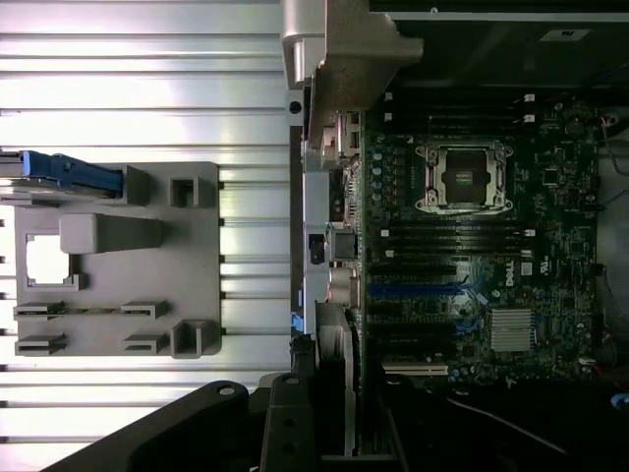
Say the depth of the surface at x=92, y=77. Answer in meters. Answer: 0.413 m
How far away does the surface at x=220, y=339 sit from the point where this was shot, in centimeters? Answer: 41.9 cm
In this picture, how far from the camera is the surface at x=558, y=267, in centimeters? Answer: 40.2 cm
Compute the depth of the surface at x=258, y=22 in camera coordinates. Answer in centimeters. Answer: 40.7 cm
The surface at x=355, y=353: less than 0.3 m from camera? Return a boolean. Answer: true
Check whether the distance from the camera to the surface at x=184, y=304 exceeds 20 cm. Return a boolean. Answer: true
